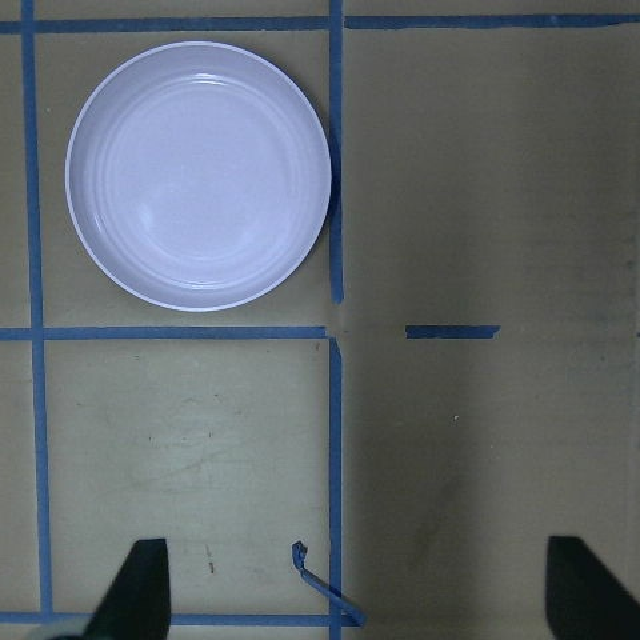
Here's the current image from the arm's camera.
The plate is approximately 20.0 cm in width.
From where the picture was taken, the plate is about 48.3 cm away.
